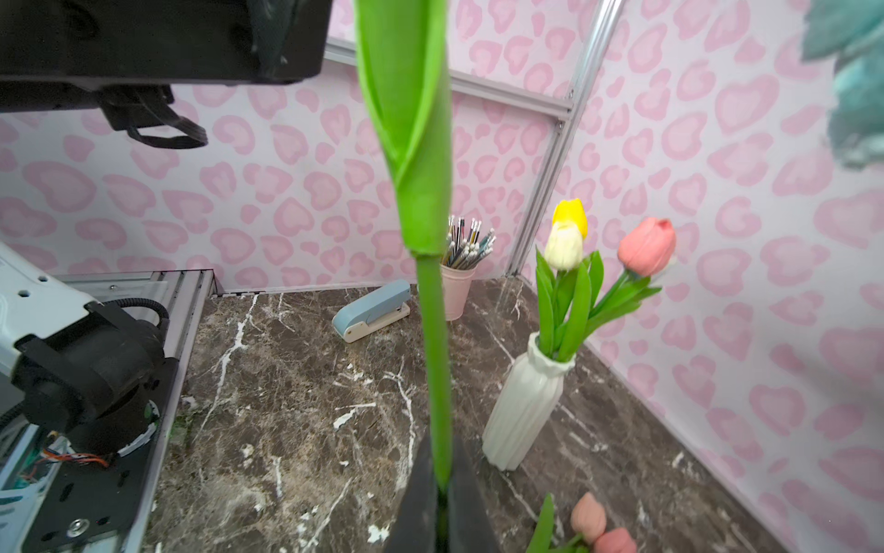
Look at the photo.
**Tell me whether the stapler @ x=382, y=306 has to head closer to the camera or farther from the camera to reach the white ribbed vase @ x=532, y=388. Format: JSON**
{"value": "closer"}

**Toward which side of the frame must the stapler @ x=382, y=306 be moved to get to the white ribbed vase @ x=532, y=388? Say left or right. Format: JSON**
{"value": "right"}

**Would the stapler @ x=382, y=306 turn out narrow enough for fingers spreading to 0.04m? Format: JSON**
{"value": false}

